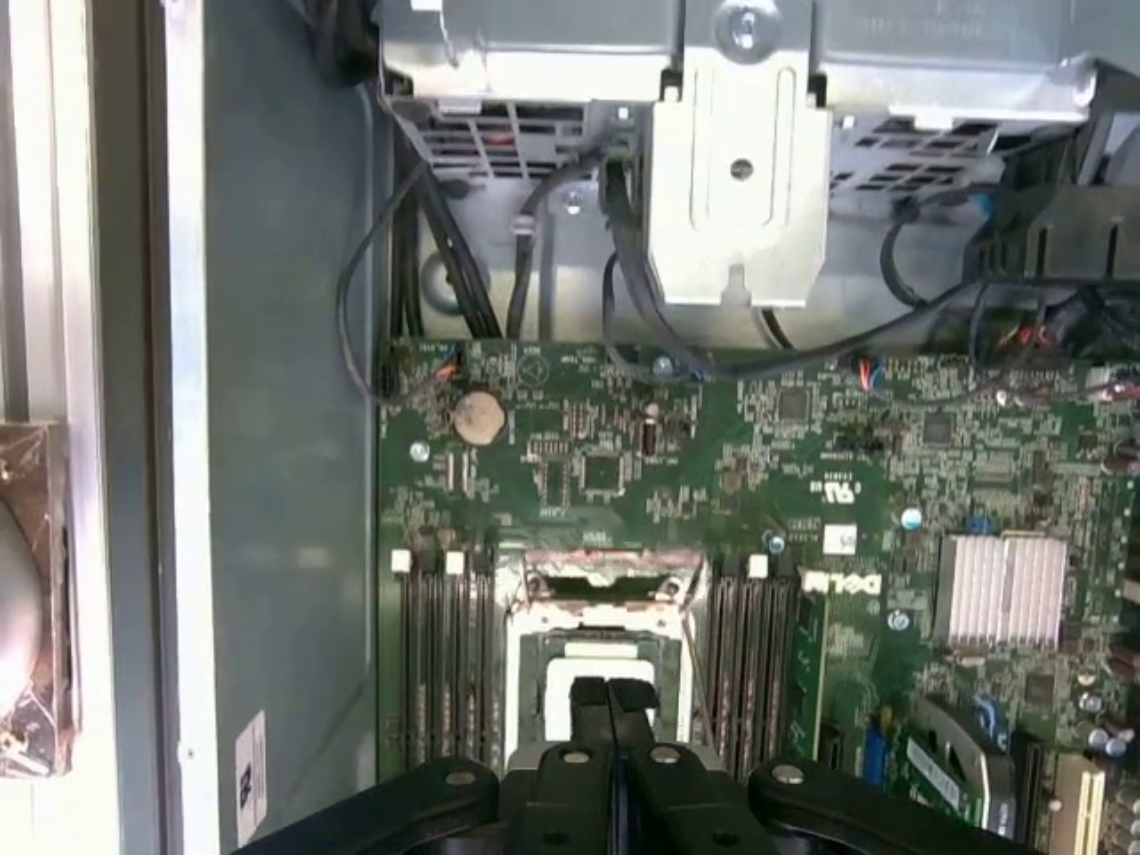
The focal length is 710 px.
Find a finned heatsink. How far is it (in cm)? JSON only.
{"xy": [1000, 583], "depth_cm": 27.8}
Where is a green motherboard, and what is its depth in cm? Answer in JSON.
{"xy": [841, 508], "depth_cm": 28.4}
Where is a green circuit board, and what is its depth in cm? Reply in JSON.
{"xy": [806, 471], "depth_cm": 28.3}
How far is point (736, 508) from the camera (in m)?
0.284
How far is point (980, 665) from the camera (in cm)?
29.0
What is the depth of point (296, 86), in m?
0.189
